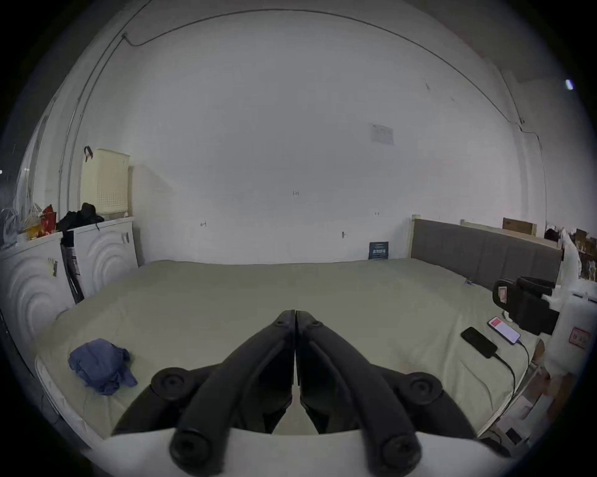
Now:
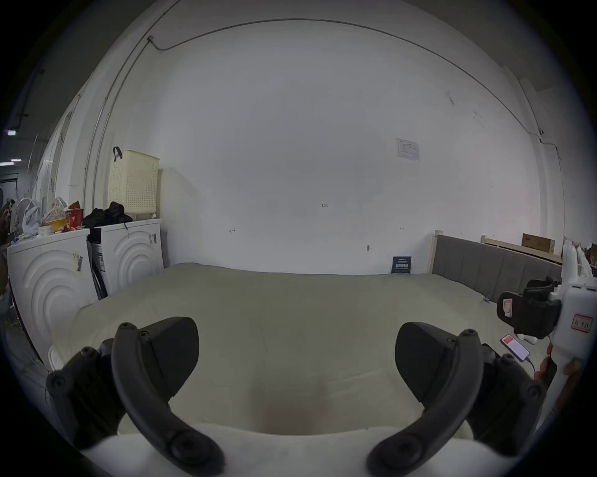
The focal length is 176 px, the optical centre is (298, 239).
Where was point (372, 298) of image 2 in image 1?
[348, 284]
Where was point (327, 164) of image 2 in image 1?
[298, 151]
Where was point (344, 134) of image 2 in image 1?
[315, 121]
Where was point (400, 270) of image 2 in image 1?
[378, 256]
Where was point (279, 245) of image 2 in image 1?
[252, 236]
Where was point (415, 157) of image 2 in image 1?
[390, 142]
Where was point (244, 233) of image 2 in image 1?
[215, 226]
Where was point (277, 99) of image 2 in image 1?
[247, 88]
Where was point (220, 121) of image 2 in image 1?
[190, 113]
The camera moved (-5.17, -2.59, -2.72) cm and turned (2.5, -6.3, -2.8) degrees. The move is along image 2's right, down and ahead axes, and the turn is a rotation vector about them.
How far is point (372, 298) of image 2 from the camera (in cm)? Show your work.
In image 1: (348, 284)
Lens distortion: too large to triangulate
Depth by eye ≈ 78.5 cm
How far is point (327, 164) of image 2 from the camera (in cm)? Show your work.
In image 1: (298, 151)
Lens distortion: too large to triangulate
Depth by eye ≈ 111.7 cm
